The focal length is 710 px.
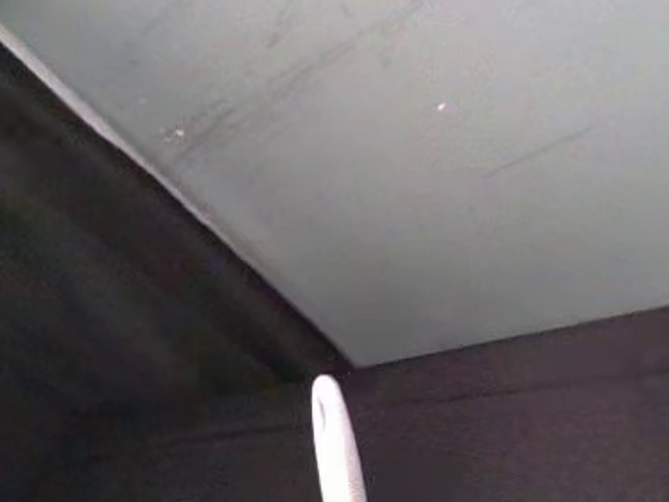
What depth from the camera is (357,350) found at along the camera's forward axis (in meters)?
1.090

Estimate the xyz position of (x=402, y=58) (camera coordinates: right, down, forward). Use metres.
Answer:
(0.066, -0.188, 0.697)

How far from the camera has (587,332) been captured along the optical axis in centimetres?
39.3

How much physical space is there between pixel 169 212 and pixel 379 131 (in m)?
0.339

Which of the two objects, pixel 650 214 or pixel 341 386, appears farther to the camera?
pixel 650 214

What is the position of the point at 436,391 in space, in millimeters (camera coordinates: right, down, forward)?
(64, 89, 450)

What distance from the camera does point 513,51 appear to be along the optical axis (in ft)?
2.125

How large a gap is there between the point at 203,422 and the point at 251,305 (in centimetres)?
36.4

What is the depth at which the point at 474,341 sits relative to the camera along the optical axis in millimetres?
966

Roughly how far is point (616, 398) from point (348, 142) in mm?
506

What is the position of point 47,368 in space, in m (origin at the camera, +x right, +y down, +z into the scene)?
(-0.393, 0.161, 0.941)

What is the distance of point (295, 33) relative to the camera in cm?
72.4

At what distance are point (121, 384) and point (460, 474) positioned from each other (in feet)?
2.325

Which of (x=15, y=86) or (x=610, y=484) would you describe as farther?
(x=15, y=86)

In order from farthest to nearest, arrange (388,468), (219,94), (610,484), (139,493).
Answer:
(219,94) → (139,493) → (388,468) → (610,484)

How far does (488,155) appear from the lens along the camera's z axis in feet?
2.426

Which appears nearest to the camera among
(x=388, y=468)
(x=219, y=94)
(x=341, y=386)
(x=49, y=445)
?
(x=388, y=468)

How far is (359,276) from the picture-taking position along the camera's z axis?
0.964m

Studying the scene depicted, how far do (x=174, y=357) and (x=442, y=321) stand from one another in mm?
386

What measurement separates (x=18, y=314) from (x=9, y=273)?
0.186 feet

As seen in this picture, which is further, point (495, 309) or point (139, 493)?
point (495, 309)

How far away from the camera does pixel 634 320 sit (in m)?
0.376

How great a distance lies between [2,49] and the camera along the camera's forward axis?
0.883 metres
